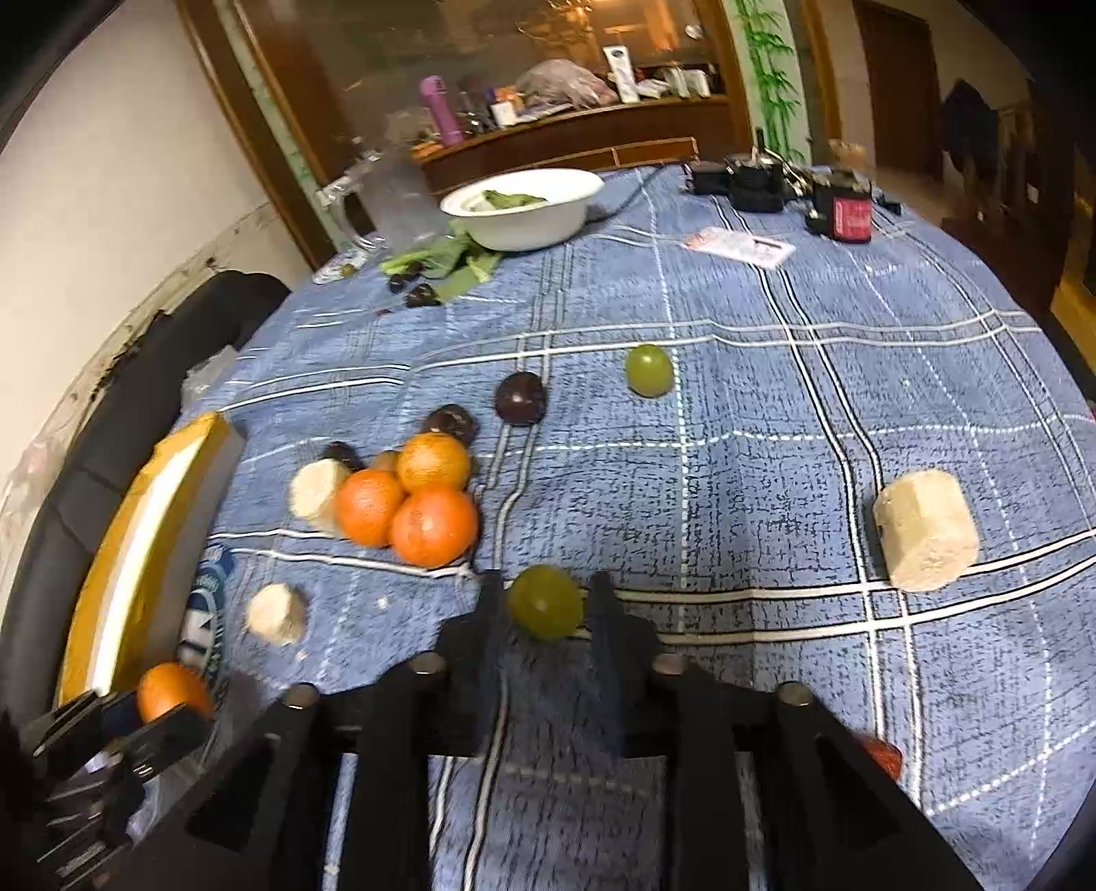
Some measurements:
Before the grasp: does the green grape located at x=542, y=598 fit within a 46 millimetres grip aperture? Yes.
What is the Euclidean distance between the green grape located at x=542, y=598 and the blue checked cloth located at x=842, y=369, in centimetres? 18.5
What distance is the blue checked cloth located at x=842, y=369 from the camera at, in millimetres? 171
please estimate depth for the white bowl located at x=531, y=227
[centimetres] 31.5
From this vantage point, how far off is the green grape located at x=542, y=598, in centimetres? 13.0
